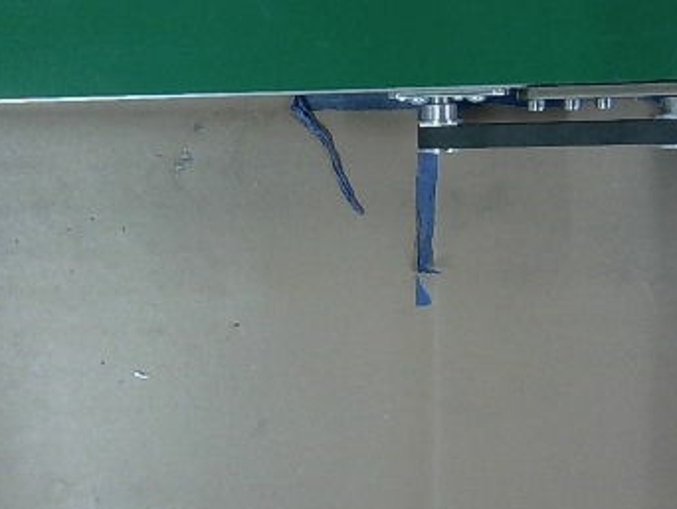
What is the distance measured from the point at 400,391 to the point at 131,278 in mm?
144

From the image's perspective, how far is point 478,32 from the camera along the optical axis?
1.210 feet

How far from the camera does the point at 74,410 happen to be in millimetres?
467

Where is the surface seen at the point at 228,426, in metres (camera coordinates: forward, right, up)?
(0.468, -0.055, -0.086)

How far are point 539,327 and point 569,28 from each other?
15.8cm

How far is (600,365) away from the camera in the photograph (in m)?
0.463

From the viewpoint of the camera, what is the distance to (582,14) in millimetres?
367

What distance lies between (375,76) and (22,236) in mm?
197

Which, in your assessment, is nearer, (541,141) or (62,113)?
(541,141)

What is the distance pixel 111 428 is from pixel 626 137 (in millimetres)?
284

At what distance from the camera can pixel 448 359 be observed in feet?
1.517

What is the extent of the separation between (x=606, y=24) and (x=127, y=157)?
0.755ft

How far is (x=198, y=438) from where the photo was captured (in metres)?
0.469

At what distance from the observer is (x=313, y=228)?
452 millimetres

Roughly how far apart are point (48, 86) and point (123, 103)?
0.072 metres

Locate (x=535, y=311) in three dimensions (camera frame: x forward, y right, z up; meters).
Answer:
(0.458, 0.098, -0.029)

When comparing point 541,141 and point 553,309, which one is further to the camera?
point 553,309

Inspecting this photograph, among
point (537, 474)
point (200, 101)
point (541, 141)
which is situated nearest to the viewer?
point (541, 141)

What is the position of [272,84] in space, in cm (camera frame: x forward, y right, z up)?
(37.2, -2.7, 6.9)

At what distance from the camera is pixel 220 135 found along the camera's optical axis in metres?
0.445

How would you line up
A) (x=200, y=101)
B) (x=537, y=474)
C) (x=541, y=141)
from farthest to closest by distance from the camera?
(x=537, y=474)
(x=200, y=101)
(x=541, y=141)

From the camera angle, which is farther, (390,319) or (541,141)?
(390,319)

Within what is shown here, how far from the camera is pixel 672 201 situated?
449 millimetres
